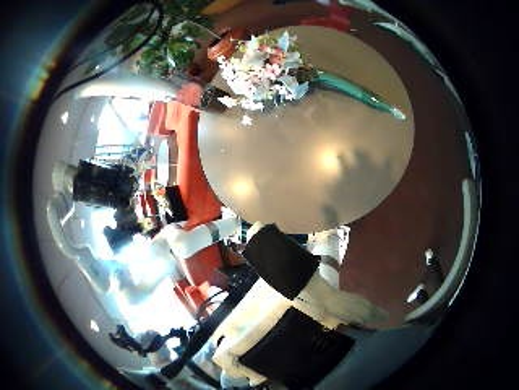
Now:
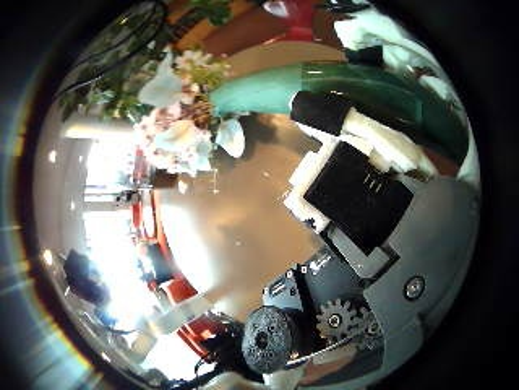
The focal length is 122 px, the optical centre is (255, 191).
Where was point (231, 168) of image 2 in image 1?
hidden
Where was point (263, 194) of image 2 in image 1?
[318, 105]
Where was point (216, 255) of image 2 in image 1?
[268, 156]
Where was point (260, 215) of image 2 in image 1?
[315, 117]
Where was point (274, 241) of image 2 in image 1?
[324, 133]
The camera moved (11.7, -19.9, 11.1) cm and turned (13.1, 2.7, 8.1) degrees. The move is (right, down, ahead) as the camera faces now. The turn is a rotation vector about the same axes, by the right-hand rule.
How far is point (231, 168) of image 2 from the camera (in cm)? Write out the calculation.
Match in image 1: hidden, so can't triangulate
Estimated depth: about 26.3 cm
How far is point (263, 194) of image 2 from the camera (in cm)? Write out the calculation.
Match in image 1: (318, 105)
Lens distortion: too large to triangulate
Estimated depth: about 22.1 cm
